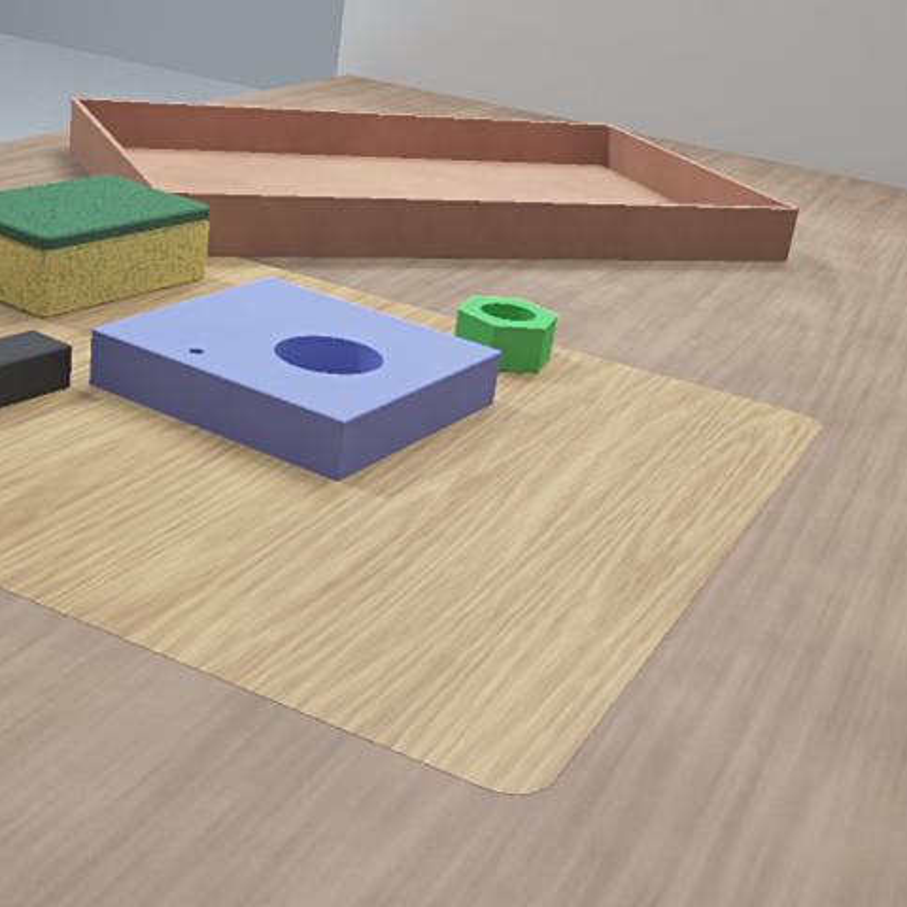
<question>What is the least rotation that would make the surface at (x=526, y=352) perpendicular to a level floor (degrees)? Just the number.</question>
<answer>0</answer>
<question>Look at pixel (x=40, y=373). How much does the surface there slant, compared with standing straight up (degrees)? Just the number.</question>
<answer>0</answer>
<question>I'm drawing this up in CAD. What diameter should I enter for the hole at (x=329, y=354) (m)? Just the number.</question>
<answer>0.041</answer>
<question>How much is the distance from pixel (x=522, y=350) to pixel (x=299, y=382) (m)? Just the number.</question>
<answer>0.134</answer>
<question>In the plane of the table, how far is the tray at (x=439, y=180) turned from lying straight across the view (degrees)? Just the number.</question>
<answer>24</answer>
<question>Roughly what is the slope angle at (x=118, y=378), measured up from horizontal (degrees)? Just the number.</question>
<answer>90</answer>
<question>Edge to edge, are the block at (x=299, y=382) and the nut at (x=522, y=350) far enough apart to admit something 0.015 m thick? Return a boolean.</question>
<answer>True</answer>
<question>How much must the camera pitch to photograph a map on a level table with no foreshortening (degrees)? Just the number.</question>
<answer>67</answer>
